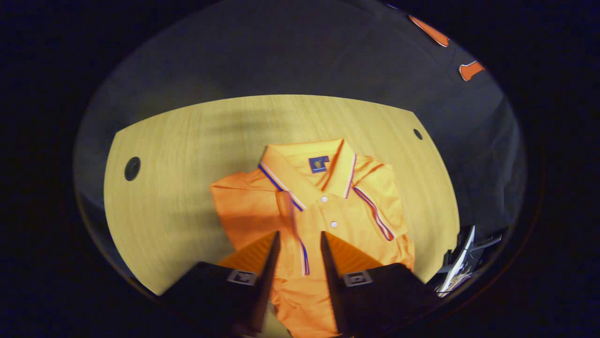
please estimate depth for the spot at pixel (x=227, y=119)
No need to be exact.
27 cm.

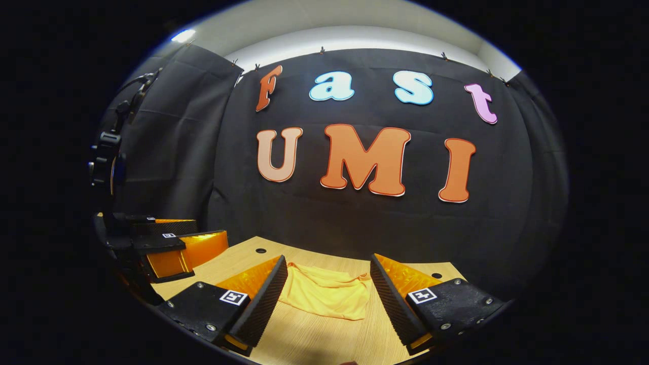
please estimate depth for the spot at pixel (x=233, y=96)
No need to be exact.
70 cm.

